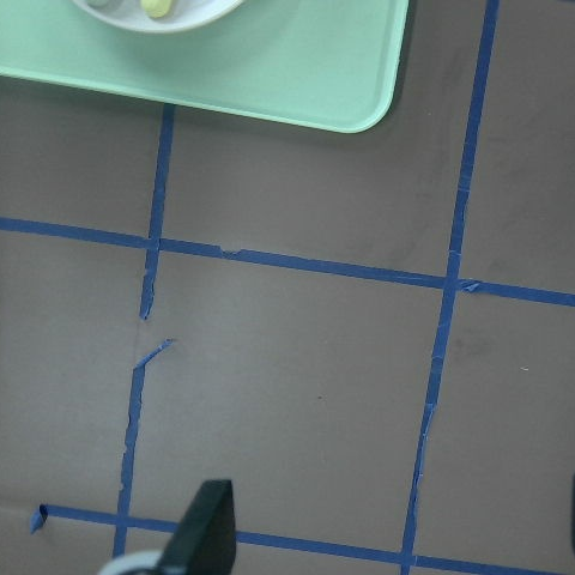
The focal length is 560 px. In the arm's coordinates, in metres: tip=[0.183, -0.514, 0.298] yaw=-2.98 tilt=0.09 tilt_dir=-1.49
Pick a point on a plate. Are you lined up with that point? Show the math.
Plate: pixel (133, 20)
Where the gripper would land: (373, 353)
Error right in the picture ~ -0.183 m
Error up in the picture ~ 0.267 m
Picture right, in the arm's axes = (cos(yaw), sin(yaw)) = (cos(-2.98), sin(-2.98)) = (-0.987, -0.161)
Picture up, in the arm's axes = (-sin(yaw), cos(yaw)) = (0.161, -0.987)
Move = error right * picture right + error up * picture up = -0.183 * (-0.987, -0.161) + 0.267 * (0.161, -0.987) = (0.224, -0.234) m
New position = tip + move = (0.183, -0.514) + (0.224, -0.234) = (0.407, -0.748) m
Distance to move = sqrt(0.224**2 + (-0.234)**2) = 0.324 m
Lined up (within 0.02 m)? 0.324 >= 0.02, so no
